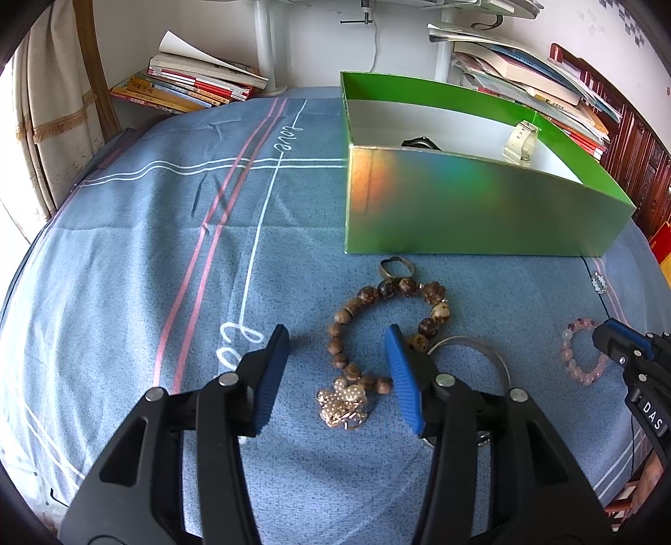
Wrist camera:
The distance separating the gold charm located at column 344, row 403 and the spot at pixel column 547, row 180 is roughly 15.7 cm.
The camera depth at the gold charm located at column 344, row 403 is 9.9 cm.
The distance from the camera to the spot at pixel column 547, row 180 is 10.3 cm.
The estimated depth of the spot at pixel column 512, row 100 from the camera is 25.3 cm.
